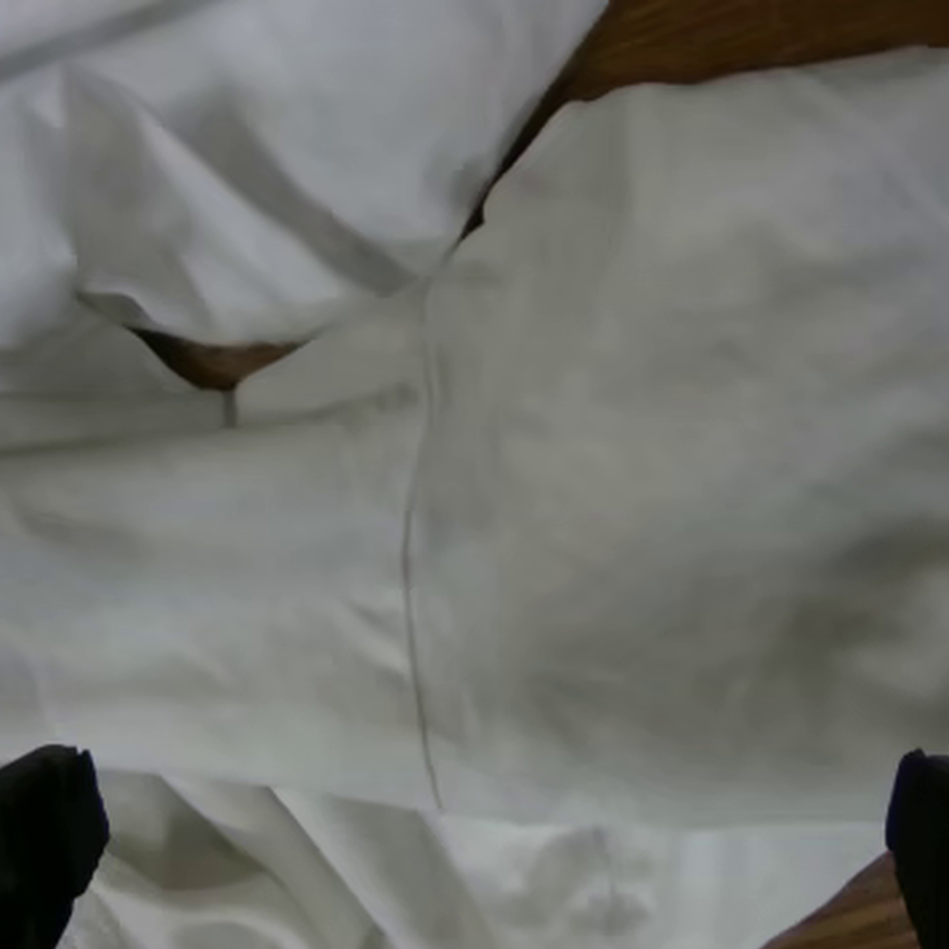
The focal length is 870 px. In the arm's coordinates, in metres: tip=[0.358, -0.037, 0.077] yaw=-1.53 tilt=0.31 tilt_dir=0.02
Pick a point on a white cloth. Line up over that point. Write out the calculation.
White cloth: pixel (498, 639)
Going straight down, the gripper lands at: (493, 591)
Error right in the picture ≈ 0.001 m
Error up in the picture ≈ -0.011 m
Picture right, in the arm's axes = (cos(yaw), sin(yaw)) = (cos(-1.53), sin(-1.53)) = (0.041, -0.999)
Picture up, in the arm's axes = (-sin(yaw), cos(yaw)) = (0.999, 0.041)
Move = error right · picture right + error up · picture up = 0.001 · (0.041, -0.999) + (-0.011) · (0.999, 0.041) = (-0.011, -0.001) m
Goal = tip + move = (0.358, -0.037) + (-0.011, -0.001) = (0.347, -0.038) m
Distance to move = √((-0.011)² + (-0.001)²) = 0.011 m
Lined up already (within 0.02 m)? 0.011 < 0.02, so yes
